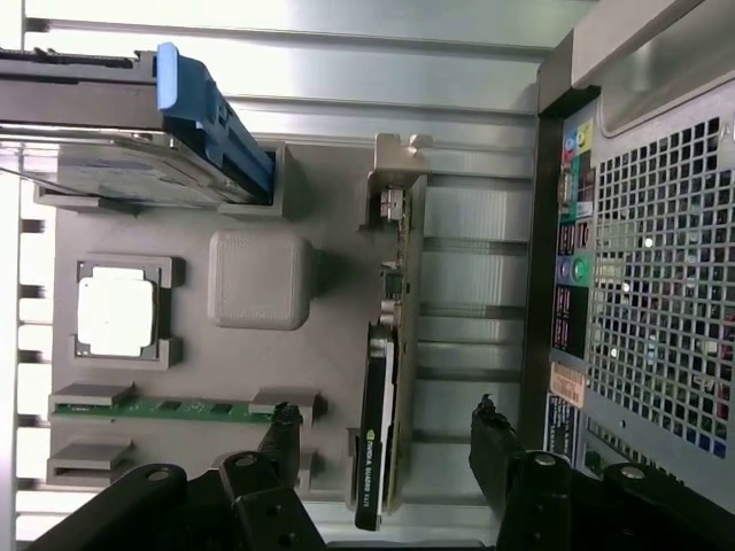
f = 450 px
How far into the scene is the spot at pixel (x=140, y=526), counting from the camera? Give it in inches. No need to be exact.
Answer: 3 in
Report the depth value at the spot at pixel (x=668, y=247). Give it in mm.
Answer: 168 mm
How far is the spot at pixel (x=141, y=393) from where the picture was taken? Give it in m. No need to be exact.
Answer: 0.27 m
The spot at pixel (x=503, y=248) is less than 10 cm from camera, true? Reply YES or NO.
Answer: NO
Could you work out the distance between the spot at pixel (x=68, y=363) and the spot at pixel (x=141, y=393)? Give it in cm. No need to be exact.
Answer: 5 cm
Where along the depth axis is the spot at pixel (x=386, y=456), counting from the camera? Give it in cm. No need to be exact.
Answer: 20 cm
